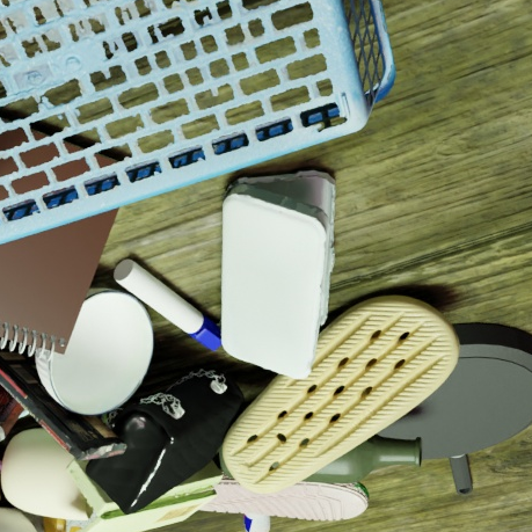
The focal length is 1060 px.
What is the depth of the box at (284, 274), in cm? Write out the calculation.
Opposite edges: (283, 174), (278, 374)
True size parallel to the image plane ≈ 17.4 cm
Apparent size = sqrt((283 - 278)^2 + (374 - 174)^2) = 200 px
Distance from the camera = focal length * true size / apparent size = 1060 * 17.4 / 200 = 92.2 cm
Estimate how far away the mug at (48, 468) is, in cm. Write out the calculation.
Opposite edges: (42, 428), (42, 516)
True size parallel to the image plane ≈ 9.7 cm
Apparent size = 516 - 428 = 88 px
Distance from the camera = focal length * true size / apparent size = 1060 * 9.7 / 88 = 116.8 cm
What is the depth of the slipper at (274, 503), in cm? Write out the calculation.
Opposite edges: (212, 496), (368, 503)
True size parallel to the image plane ≈ 18.0 cm
Apparent size = sqrt((368 - 212)^2 + (503 - 496)^2) = 156 px
Distance from the camera = focal length * true size / apparent size = 1060 * 18.0 / 156 = 122.3 cm
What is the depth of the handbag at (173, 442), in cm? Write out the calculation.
Opposite edges: (93, 483), (240, 389)
True size parallel to the image plane ≈ 17.4 cm
Apparent size = sqrt((240 - 93)^2 + (483 - 389)^2) = 174 px
Distance from the camera = focal length * true size / apparent size = 1060 * 17.4 / 174 = 106.0 cm
